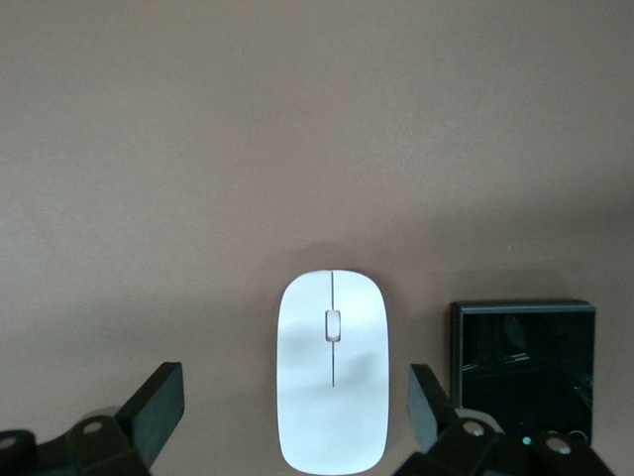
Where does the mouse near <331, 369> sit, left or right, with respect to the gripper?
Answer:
right
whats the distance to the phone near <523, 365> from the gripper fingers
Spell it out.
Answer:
twelve centimetres
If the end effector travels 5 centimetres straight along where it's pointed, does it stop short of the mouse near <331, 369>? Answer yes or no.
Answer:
no
